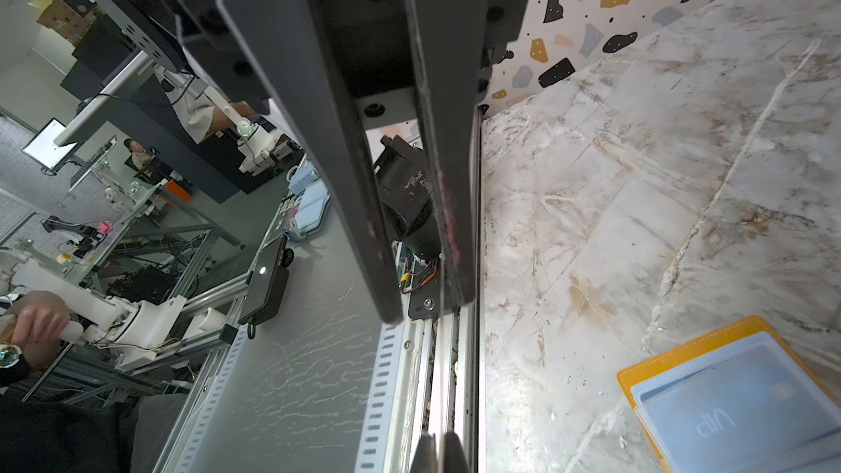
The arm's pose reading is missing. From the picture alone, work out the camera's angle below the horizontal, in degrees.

36

